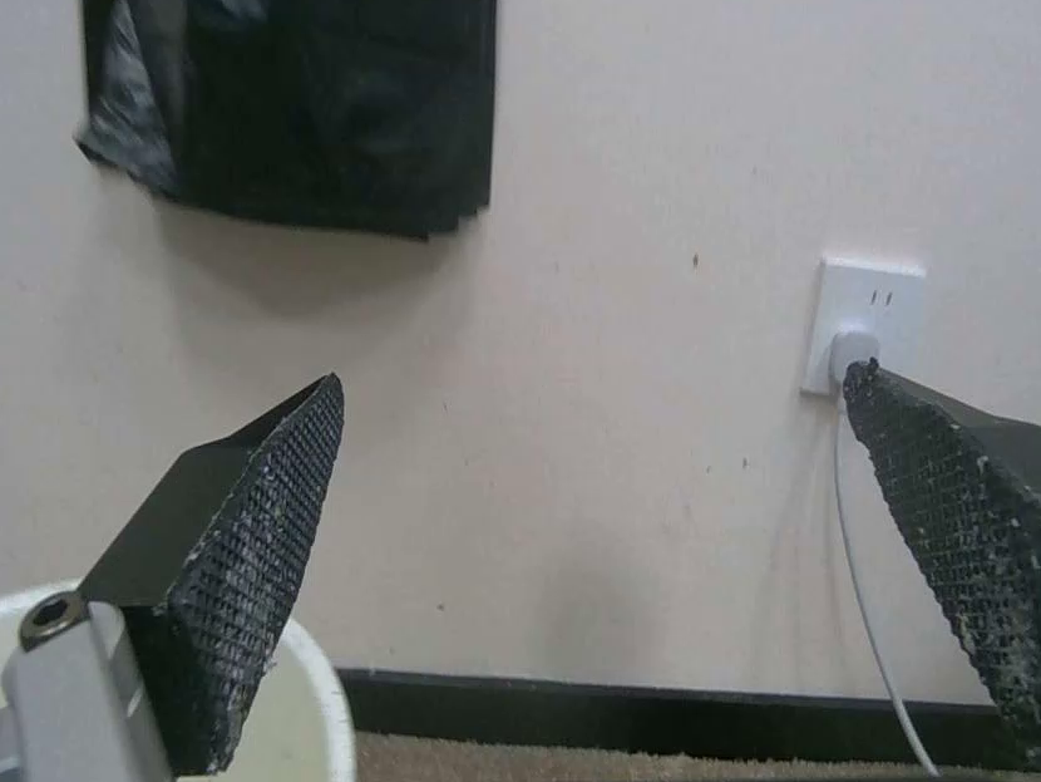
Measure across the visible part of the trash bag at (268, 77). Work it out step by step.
Actual size: about 29.8 cm
Edge pixels: (86, 75), (492, 80)
Size in the image = sqrt((492 - 86)^2 + (80 - 75)^2) = 406 px
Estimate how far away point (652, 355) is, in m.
0.531
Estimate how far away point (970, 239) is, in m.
0.510
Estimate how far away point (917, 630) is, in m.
0.601
